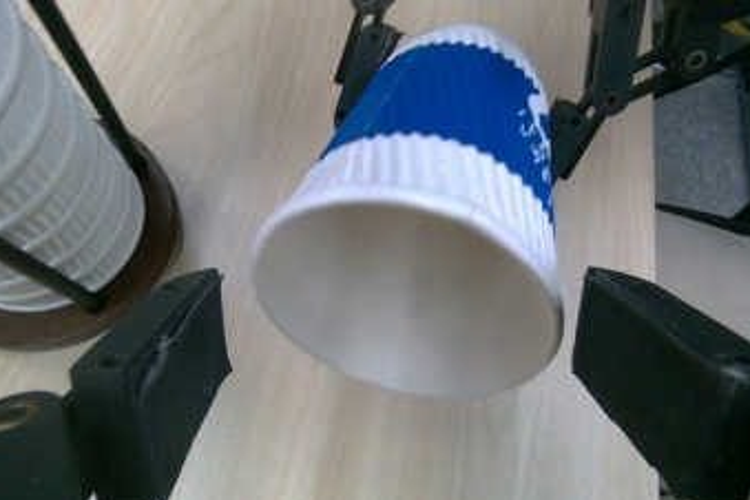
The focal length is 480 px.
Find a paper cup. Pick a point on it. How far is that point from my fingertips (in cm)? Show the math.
Where the fingertips would meet: pixel (395, 297), depth ≈ 11.4 cm
Paper cup: pixel (414, 184), depth ≈ 8.8 cm
Ahead = object depth − fingertip depth = 8.8 − 11.4 = -2.6 cm
Right of the fingertips ≈ 0.1 cm
Down from the fingertips ≈ -2.2 cm
Distance = √(ahead² + right² + down²) = √((-2.6)² + 0.1² + (-2.2)²) = 3.4 cm
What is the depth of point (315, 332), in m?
0.127
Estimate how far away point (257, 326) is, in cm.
20.7
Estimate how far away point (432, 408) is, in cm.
20.1
